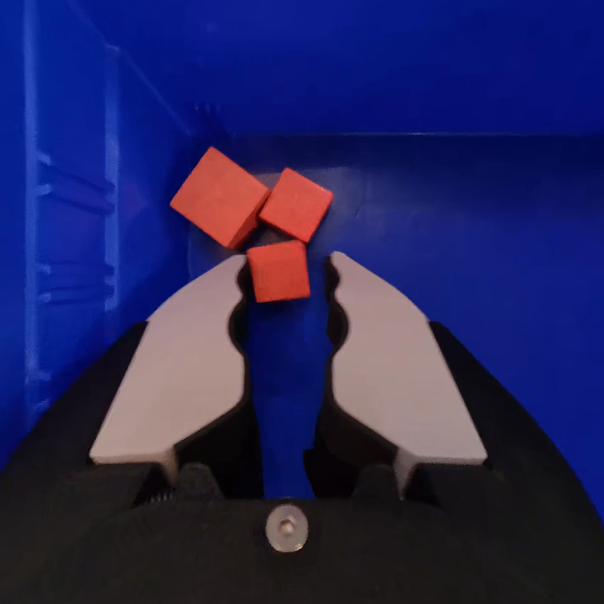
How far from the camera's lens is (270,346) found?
0.150 meters

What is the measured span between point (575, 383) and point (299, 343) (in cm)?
11.3

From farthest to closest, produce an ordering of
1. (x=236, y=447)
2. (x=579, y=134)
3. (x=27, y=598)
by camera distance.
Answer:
(x=579, y=134) → (x=236, y=447) → (x=27, y=598)

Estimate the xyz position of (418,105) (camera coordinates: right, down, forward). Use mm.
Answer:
(41, -70, 123)

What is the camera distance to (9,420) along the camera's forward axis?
2.71 inches

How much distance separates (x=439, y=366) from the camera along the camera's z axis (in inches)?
3.20

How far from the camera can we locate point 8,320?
0.219 feet

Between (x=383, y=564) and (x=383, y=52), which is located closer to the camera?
(x=383, y=564)

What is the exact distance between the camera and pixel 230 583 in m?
0.045

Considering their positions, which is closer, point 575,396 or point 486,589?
point 486,589

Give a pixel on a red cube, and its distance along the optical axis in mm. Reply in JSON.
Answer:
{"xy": [278, 272], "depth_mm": 125}

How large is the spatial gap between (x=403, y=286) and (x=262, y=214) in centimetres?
6.5

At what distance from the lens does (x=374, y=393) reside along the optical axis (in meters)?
0.075

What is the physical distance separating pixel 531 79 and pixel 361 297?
87 millimetres

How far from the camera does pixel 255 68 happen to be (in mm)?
103

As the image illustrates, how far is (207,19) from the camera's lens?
0.084 m

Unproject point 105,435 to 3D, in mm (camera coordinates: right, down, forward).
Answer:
(-37, 25, 65)

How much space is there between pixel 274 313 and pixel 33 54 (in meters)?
0.107

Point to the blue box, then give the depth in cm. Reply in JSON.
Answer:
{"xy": [412, 51], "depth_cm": 9.6}
